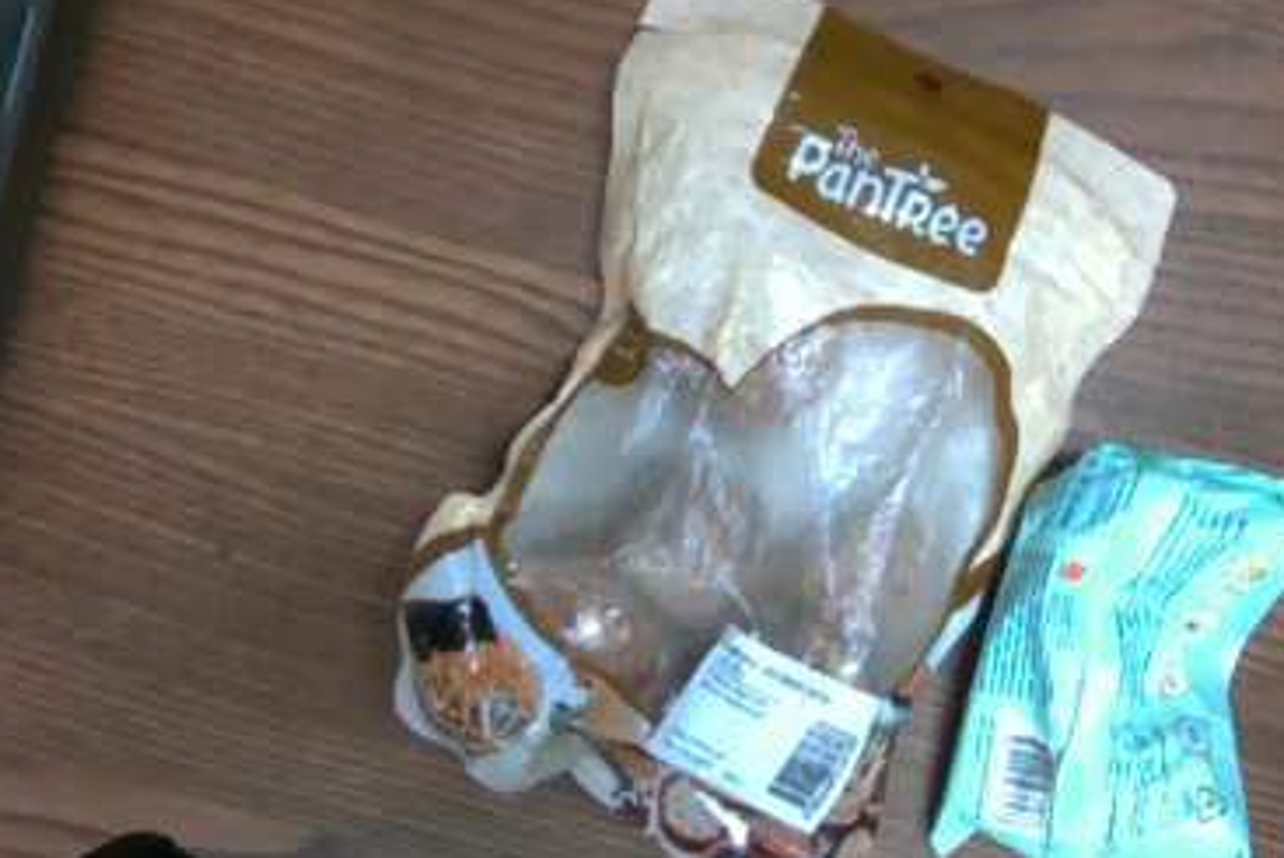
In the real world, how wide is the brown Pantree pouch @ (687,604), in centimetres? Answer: Approx. 11.9 cm.
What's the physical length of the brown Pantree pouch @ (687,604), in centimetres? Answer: Approx. 21.1 cm.
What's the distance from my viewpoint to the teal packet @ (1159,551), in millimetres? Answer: Approx. 287 mm.
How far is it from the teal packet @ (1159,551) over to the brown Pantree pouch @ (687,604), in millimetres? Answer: Approx. 120 mm.
